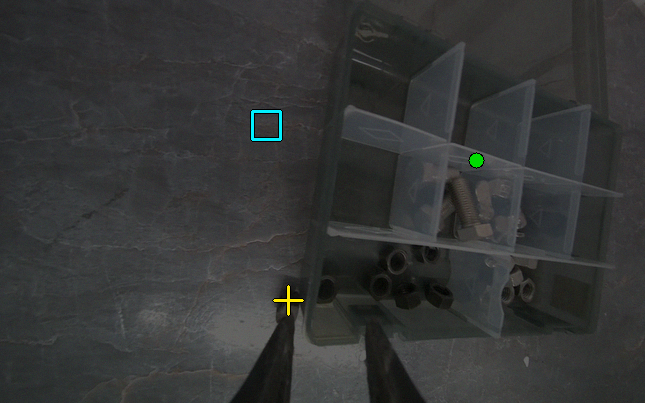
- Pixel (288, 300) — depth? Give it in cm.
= 16.3
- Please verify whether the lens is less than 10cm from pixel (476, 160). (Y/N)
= N
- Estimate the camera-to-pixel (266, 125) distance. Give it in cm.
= 16.7
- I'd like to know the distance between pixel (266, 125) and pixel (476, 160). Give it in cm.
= 15.7
